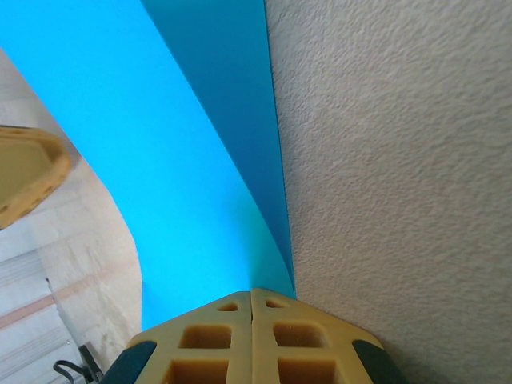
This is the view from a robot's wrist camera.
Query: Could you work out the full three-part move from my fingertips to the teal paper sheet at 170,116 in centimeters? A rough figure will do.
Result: 2 to the left, then 5 up, then 1 forward
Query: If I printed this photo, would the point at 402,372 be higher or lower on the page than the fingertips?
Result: lower
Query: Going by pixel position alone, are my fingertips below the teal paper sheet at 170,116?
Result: yes
